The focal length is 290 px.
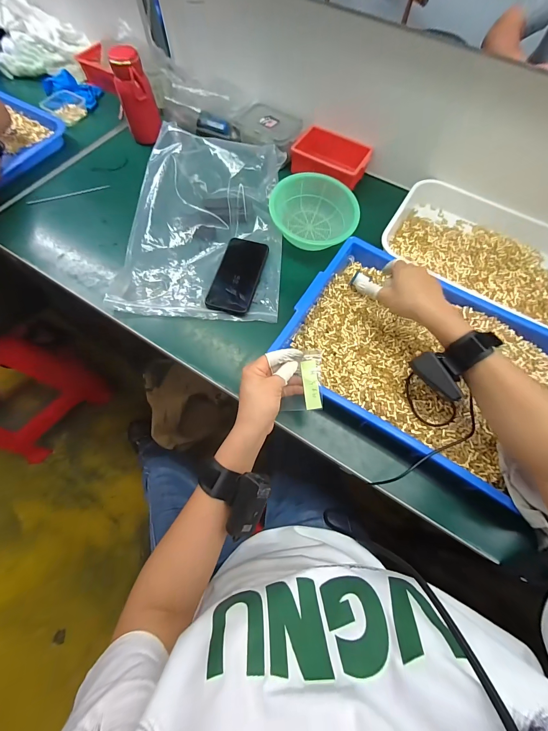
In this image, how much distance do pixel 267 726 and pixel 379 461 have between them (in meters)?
0.302

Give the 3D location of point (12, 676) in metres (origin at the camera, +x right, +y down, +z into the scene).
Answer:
(-0.873, 1.039, 0.973)

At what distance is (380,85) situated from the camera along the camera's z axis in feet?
2.057

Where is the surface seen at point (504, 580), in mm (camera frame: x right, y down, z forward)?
(296, 276, 375)

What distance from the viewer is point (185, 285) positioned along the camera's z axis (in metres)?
0.516

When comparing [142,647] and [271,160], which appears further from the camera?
[271,160]

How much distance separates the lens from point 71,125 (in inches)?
26.49

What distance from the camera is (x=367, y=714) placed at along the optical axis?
0.568 feet

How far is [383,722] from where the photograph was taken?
0.169 m

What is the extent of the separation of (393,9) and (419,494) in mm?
2037

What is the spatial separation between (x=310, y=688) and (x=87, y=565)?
1.238 meters

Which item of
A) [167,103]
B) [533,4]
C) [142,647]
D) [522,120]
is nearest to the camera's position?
[142,647]

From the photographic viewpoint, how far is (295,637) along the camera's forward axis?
0.221 metres

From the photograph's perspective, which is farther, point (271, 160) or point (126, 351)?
point (126, 351)

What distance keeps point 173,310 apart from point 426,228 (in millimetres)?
514

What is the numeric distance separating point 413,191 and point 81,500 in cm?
141.1

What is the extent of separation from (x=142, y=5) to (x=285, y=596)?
1.090 m

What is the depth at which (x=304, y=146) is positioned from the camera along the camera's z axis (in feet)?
1.974

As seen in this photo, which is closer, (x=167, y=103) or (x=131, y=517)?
(x=167, y=103)

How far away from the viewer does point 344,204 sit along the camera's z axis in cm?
55.8

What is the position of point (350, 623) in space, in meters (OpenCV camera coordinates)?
(0.060, 0.202, 0.228)

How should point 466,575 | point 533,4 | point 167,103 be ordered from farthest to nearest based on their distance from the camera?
point 533,4 > point 167,103 > point 466,575

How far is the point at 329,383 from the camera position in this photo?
1.414 ft
